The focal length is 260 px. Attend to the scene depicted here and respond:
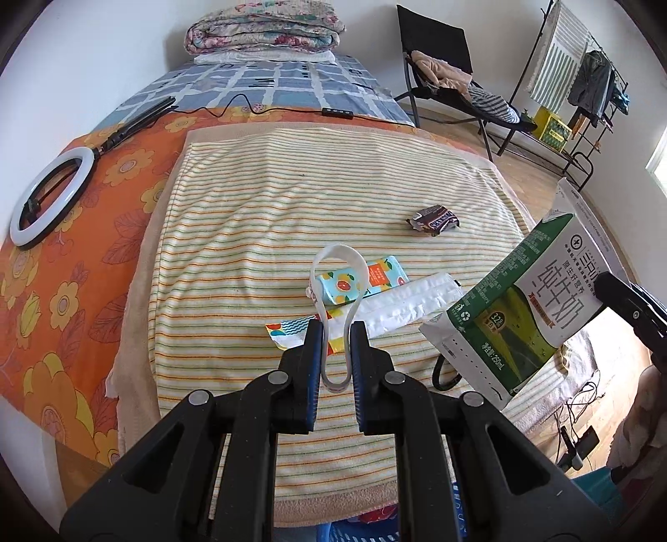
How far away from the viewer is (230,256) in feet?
0.78

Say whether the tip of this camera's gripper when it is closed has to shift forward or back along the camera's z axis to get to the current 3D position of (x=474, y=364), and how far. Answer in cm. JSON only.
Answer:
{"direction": "forward", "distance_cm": 1.9}

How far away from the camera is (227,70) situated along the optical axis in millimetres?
738

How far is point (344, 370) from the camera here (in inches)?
7.81

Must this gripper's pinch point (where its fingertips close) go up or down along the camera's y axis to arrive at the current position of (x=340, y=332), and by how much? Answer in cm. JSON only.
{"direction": "down", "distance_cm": 2.1}

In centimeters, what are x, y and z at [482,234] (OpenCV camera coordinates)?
(22.1, -4.3, 33.7)

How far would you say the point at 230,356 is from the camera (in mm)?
185

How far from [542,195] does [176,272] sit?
195.5 cm

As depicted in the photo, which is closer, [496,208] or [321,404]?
[321,404]

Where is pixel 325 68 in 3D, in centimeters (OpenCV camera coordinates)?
(-3.7, -84.5, 88.3)

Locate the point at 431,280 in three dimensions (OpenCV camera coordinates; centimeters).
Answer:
(10.2, 1.8, 25.7)

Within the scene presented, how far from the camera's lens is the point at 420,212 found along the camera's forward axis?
0.32 metres

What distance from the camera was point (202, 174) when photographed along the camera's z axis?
301 millimetres

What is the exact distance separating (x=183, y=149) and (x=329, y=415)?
423 mm

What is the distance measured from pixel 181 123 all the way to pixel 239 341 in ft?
1.56

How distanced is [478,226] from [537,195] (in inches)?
57.84

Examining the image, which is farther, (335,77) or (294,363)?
(335,77)

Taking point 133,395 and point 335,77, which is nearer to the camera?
point 133,395

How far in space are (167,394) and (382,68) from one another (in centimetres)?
194.2

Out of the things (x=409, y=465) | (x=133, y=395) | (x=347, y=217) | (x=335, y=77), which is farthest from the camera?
(x=335, y=77)

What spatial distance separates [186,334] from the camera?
7.36 inches

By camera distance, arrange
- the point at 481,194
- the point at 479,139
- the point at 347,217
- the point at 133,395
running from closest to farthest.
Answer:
the point at 133,395 < the point at 347,217 < the point at 481,194 < the point at 479,139

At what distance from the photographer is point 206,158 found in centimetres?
31.7

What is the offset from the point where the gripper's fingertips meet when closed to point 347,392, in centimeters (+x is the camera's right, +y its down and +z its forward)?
(1.1, 7.0, 5.9)

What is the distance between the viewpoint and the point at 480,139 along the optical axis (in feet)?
5.09

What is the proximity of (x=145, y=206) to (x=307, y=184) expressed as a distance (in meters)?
0.23

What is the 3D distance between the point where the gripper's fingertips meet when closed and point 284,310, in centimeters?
9.9
